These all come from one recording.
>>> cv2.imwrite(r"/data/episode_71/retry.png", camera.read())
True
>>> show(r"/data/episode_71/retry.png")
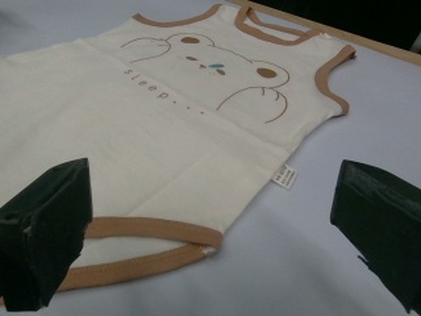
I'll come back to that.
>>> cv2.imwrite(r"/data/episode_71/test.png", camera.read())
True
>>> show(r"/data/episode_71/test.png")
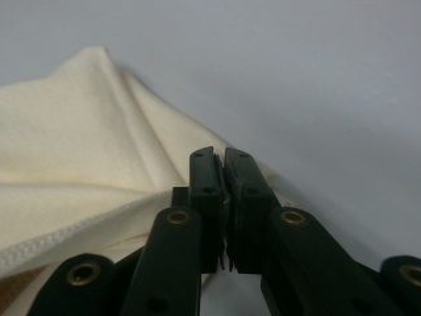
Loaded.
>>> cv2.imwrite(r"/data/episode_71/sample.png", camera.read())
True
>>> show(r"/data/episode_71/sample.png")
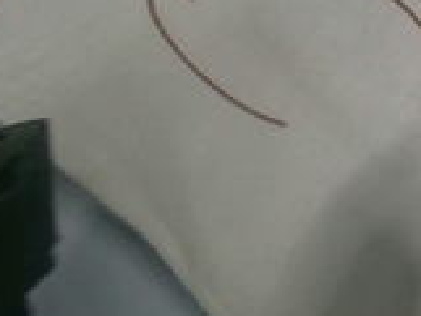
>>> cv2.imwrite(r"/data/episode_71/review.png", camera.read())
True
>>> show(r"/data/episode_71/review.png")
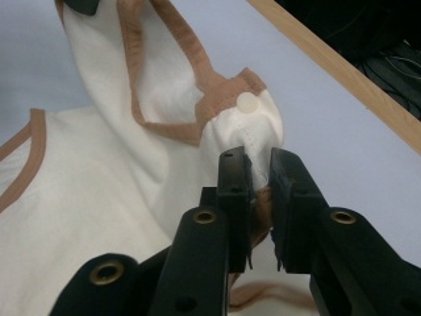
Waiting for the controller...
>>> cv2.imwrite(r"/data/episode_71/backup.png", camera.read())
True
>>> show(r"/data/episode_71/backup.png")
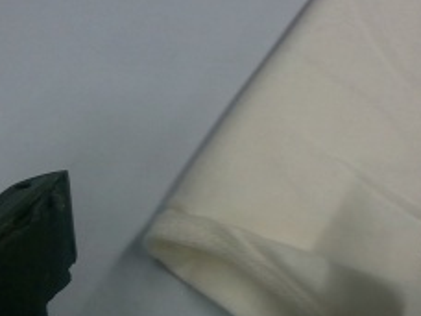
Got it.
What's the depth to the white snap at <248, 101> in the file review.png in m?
0.11 metres.
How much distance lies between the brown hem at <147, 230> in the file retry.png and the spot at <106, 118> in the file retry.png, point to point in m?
0.11 metres.
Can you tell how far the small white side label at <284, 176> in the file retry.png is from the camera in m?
0.20 metres.
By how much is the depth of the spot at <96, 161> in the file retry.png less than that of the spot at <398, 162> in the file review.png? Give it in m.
0.14 metres.
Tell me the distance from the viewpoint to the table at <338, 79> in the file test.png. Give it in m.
0.14 metres.
